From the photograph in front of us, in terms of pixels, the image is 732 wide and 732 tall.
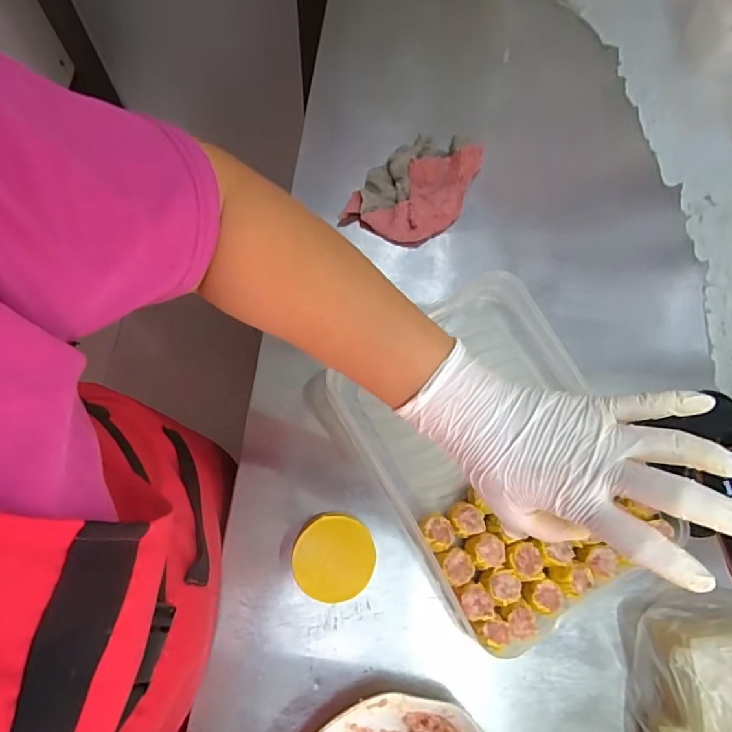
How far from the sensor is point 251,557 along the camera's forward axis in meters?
0.466

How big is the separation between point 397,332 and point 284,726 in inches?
14.31

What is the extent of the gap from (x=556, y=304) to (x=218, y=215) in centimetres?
40.2

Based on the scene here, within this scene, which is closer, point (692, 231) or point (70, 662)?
point (70, 662)

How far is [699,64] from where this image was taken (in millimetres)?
652

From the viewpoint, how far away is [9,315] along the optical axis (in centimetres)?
16.6

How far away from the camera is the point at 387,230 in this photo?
0.565m

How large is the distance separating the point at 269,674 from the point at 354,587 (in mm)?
112

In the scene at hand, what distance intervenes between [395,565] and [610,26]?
0.713 meters

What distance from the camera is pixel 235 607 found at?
1.468 ft

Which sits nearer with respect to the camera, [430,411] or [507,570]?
[430,411]

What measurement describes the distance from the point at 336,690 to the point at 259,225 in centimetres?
39.3

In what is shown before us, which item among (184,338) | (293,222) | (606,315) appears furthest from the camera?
(606,315)

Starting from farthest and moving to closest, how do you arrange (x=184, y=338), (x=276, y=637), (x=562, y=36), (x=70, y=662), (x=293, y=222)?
(x=562, y=36) → (x=184, y=338) → (x=276, y=637) → (x=293, y=222) → (x=70, y=662)

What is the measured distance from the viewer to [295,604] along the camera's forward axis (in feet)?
1.471

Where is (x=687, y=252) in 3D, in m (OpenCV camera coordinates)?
(0.354, -0.122, 0.594)

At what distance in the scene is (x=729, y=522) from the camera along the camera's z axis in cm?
25.0

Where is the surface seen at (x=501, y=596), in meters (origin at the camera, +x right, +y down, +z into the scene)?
(0.115, 0.199, 0.428)

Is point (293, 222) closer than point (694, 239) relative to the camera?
Yes

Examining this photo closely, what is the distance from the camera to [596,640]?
18.12 inches

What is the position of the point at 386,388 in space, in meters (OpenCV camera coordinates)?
(0.011, 0.015, 0.299)

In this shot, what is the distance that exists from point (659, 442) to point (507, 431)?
3.07 inches

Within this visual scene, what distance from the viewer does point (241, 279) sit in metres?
0.288
